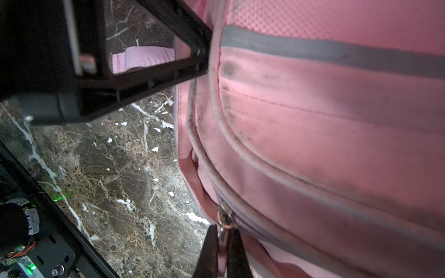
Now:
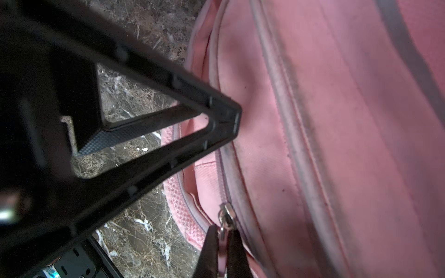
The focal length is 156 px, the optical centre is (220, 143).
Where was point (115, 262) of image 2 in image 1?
[96, 247]
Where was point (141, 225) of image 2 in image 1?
[123, 206]
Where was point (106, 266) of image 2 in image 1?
[87, 252]
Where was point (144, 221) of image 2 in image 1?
[127, 200]
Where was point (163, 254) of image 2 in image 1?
[148, 233]
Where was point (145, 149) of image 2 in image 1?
[125, 123]
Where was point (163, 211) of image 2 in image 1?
[146, 189]
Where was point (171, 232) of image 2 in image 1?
[155, 210]
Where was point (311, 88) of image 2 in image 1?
out of view
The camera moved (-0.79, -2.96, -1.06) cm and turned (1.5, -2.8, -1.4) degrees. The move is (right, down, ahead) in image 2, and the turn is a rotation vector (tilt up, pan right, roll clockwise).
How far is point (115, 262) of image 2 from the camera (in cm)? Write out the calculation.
Same point in image 1: (96, 247)
Lens distortion: small, but non-square pixels can throw off triangulation
Depth: about 23.5 cm
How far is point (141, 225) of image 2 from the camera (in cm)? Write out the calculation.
Same point in image 1: (123, 206)
Lens distortion: small, but non-square pixels can throw off triangulation
Depth: about 22.2 cm
